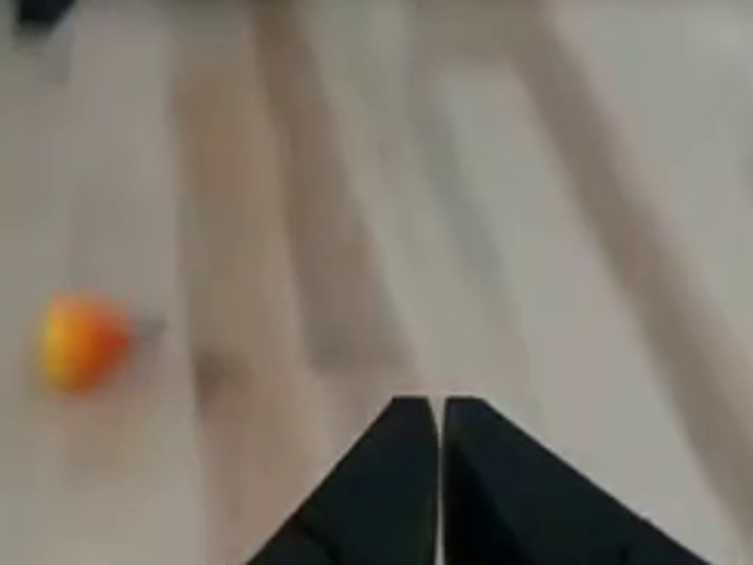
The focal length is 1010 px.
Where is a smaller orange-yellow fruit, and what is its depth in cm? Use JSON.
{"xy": [84, 325], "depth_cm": 34.2}
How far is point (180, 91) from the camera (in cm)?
47.4
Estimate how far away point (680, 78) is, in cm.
53.2
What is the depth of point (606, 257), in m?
0.428
